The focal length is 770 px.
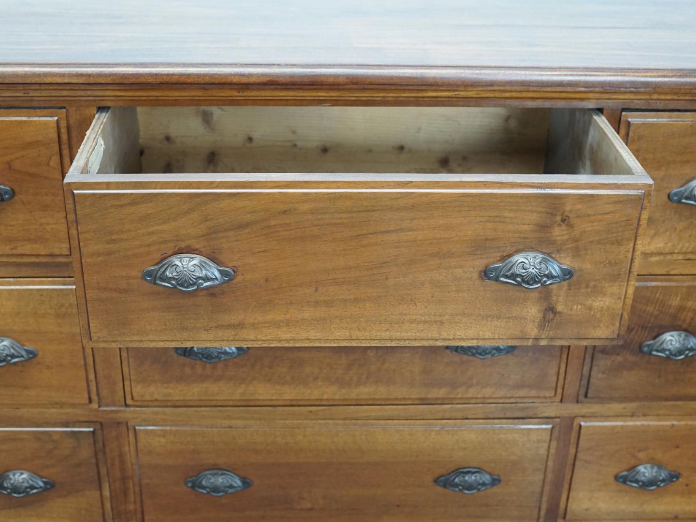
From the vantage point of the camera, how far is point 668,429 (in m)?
1.04

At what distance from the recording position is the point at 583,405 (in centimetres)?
101

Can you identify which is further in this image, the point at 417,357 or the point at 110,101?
the point at 417,357

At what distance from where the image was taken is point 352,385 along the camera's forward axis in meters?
0.98

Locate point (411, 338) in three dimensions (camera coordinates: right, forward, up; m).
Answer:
(0.06, 0.77, -0.08)

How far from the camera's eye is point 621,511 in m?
1.09

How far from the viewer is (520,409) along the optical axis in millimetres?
1010

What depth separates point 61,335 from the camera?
94cm

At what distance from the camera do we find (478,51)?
2.86ft

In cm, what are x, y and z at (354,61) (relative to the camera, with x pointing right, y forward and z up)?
(1, 82, 21)

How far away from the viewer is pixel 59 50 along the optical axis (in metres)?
0.84

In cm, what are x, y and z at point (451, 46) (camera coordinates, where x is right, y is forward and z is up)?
(12, 89, 25)

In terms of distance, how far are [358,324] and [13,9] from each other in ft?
2.13

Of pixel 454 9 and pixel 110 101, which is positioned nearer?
pixel 110 101

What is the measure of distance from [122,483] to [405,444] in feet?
1.25

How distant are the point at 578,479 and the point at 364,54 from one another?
2.10 feet

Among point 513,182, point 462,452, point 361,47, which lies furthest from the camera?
point 462,452

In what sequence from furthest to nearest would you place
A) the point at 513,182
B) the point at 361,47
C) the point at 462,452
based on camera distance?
the point at 462,452
the point at 361,47
the point at 513,182

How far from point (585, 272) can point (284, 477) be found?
52cm

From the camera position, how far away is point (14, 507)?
1052 millimetres

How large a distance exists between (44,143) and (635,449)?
84 cm

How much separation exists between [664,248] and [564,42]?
0.27 meters

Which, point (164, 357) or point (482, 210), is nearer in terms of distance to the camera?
point (482, 210)
